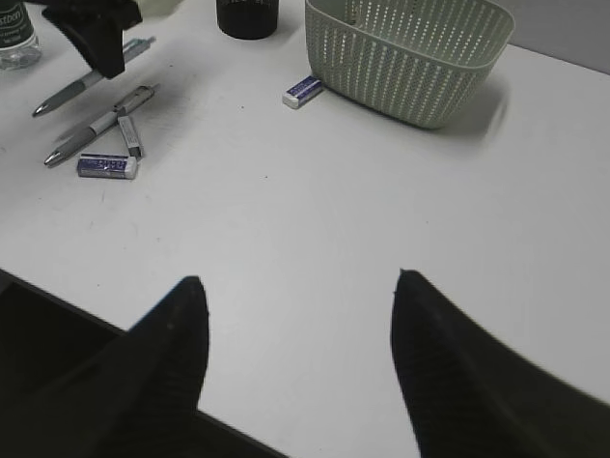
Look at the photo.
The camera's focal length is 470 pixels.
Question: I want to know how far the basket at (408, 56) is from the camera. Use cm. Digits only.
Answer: 44.2

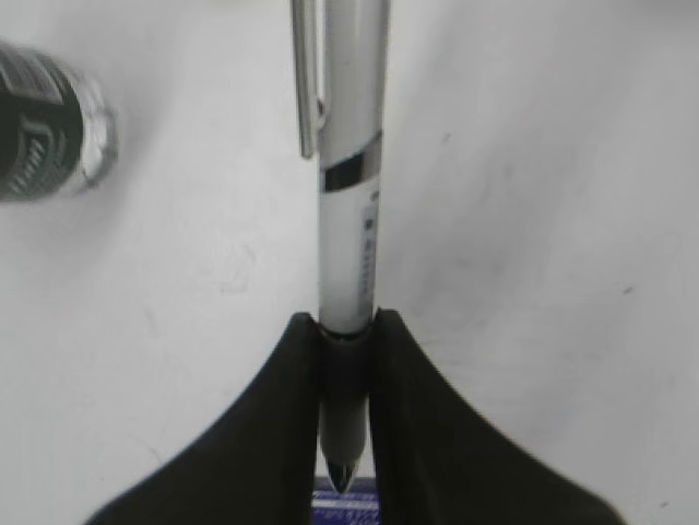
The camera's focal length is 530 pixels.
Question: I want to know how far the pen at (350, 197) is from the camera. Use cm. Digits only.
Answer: 10.1

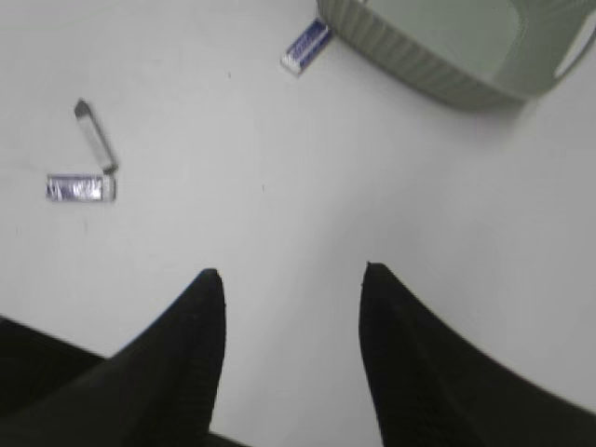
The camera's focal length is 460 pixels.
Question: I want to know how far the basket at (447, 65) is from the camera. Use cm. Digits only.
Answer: 32.1

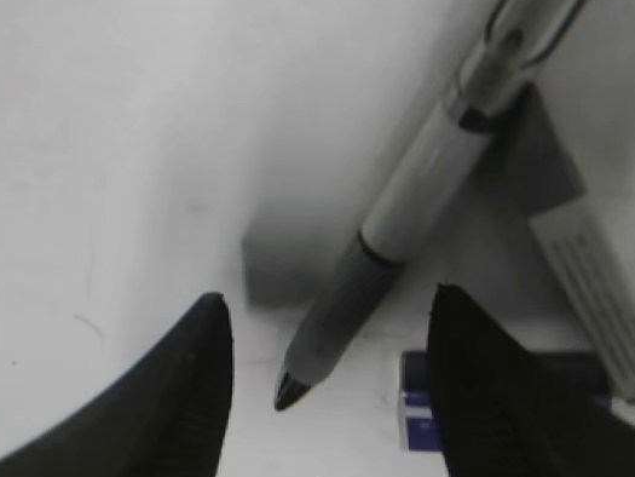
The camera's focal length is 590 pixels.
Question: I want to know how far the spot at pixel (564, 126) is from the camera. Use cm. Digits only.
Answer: 10.5

